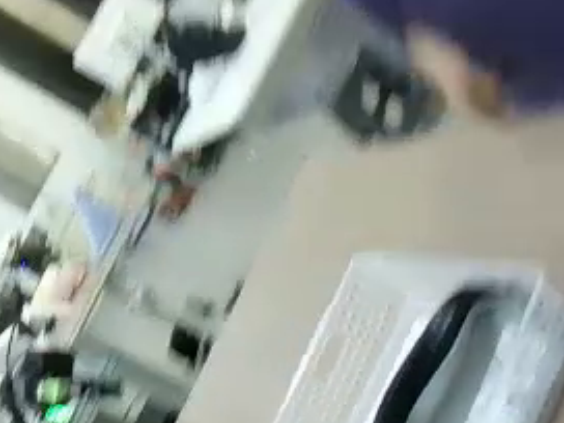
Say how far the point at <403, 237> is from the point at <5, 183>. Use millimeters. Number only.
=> 5196
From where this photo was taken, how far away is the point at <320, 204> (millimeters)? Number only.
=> 1104
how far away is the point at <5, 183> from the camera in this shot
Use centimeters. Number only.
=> 552
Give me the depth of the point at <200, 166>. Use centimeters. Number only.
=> 529
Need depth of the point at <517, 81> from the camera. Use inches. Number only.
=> 29
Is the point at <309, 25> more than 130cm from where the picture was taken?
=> Yep
